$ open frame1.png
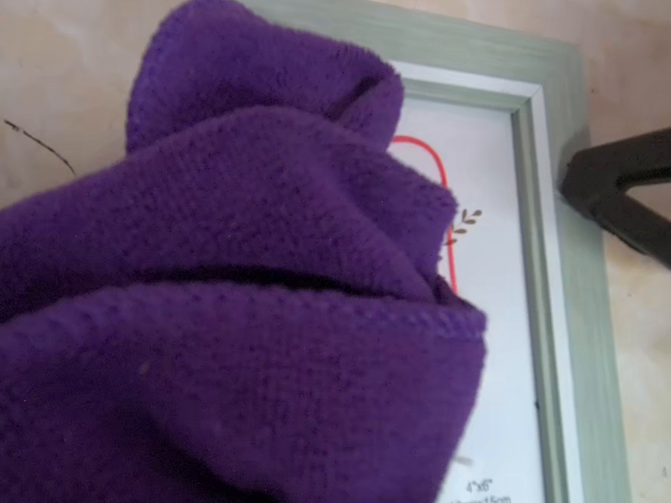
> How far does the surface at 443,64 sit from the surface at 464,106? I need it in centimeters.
approximately 1.7 cm
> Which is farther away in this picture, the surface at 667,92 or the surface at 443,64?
the surface at 667,92
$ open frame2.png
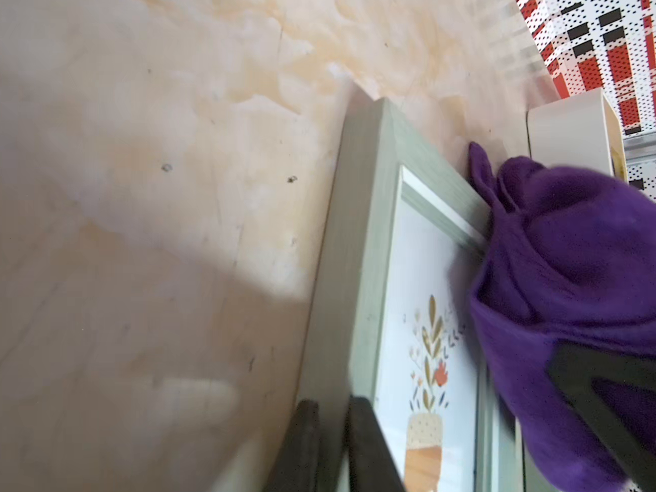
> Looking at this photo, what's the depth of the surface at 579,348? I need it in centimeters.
approximately 13.8 cm
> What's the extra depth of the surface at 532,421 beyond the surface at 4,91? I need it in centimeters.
approximately 8.7 cm
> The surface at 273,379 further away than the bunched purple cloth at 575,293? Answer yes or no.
no
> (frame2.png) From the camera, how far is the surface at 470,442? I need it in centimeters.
approximately 16.3 cm
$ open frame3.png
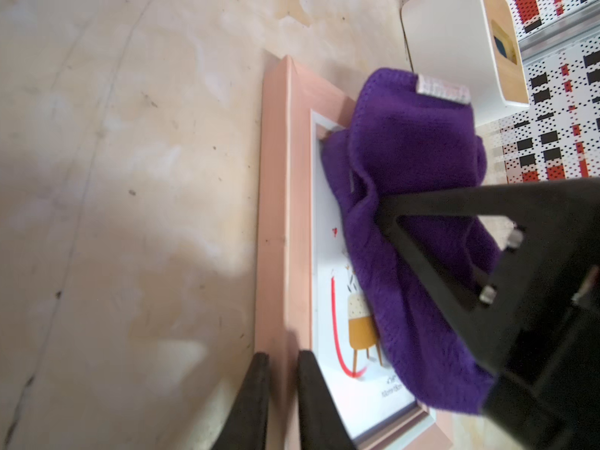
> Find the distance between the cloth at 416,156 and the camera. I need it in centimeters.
approximately 13.0 cm
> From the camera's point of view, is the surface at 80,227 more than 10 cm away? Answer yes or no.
no
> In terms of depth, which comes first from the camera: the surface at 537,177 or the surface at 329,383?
the surface at 329,383
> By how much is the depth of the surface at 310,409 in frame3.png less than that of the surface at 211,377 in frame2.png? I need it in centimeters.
2.3 cm
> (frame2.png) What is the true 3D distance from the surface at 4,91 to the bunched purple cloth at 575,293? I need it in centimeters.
approximately 18.4 cm
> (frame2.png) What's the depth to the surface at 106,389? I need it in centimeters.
approximately 7.4 cm
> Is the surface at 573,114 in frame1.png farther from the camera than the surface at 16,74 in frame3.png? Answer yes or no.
yes
